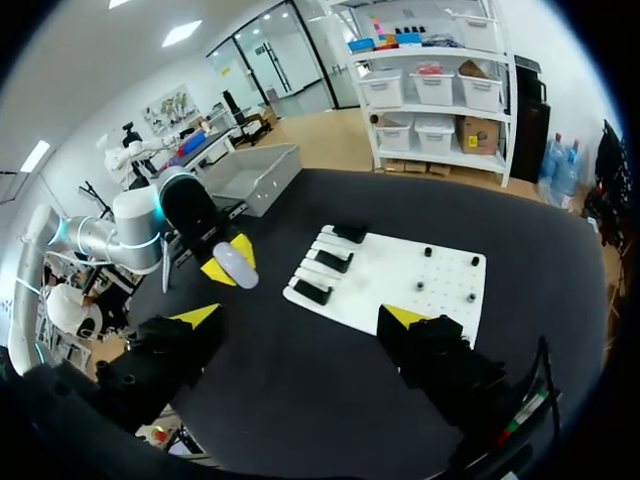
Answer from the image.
the spot at pixel (300, 142) range from camera: 2.67 metres
true distance the spot at pixel (300, 142) to the spot at pixel (220, 114): 2.42 metres
the spot at pixel (220, 114) depth from viewpoint: 3.56 metres
line length the spot at pixel (356, 153) to the spot at pixel (166, 159): 3.29 metres
nearer the camera, the spot at pixel (166, 159) or the spot at pixel (370, 335): the spot at pixel (370, 335)
the spot at pixel (370, 335) / the spot at pixel (241, 144) distance: 4.03 metres
